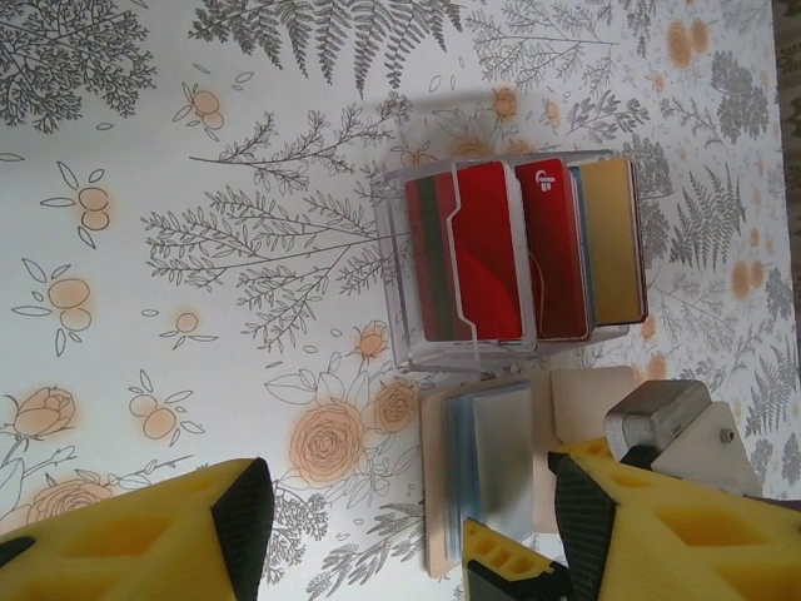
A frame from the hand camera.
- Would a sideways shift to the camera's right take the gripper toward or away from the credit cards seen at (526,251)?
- Toward
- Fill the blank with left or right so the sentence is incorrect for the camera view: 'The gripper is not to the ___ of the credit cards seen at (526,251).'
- Left
